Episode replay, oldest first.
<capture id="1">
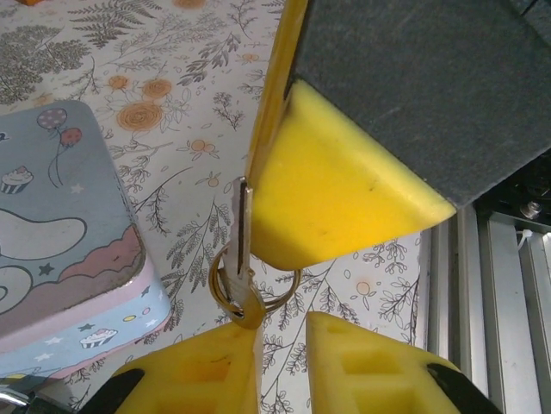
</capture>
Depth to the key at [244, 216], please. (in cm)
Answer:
roughly 7 cm
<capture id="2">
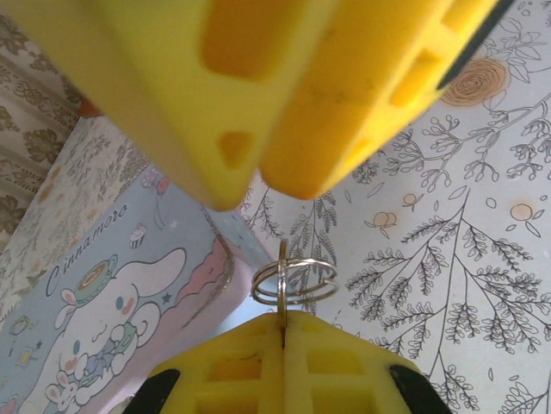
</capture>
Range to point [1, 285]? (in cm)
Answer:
roughly 46 cm
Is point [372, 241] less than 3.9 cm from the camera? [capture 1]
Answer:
nope
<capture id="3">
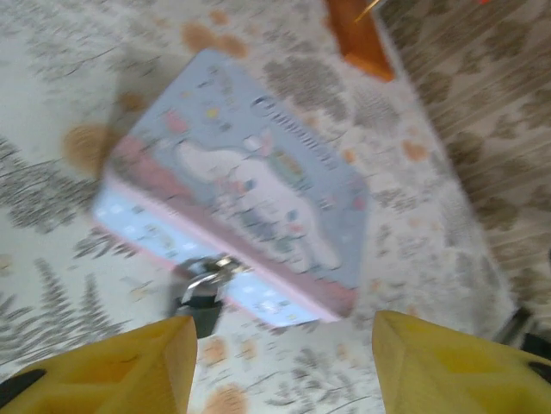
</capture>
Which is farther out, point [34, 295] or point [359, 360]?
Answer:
point [359, 360]
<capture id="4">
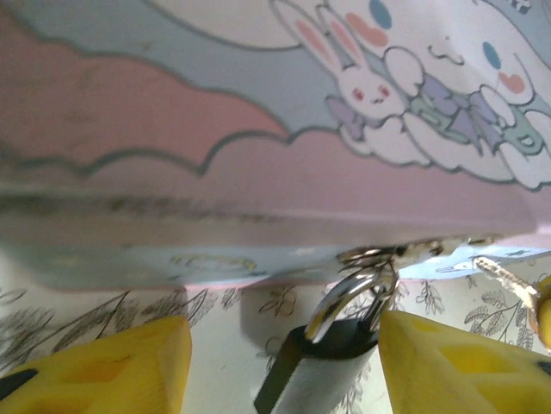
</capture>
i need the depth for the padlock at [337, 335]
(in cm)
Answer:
roughly 9 cm
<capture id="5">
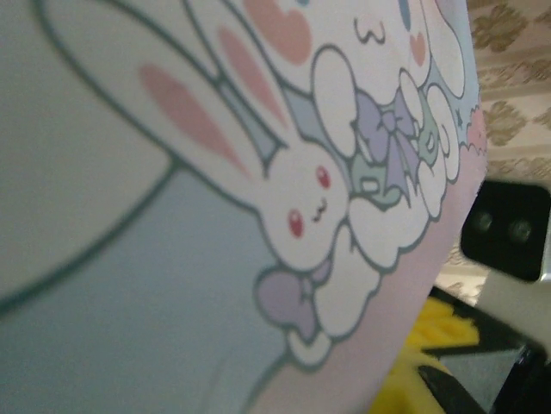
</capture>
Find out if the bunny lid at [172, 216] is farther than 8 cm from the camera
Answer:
nope
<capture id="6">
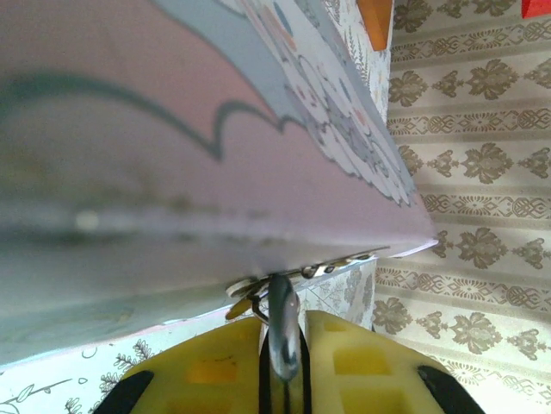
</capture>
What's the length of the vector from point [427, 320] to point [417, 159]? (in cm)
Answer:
roughly 29 cm
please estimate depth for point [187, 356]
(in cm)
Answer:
roughly 7 cm
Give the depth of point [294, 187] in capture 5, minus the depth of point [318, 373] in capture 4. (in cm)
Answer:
-3 cm
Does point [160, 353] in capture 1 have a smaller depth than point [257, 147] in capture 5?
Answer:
nope
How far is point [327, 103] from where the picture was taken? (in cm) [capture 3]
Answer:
roughly 44 cm
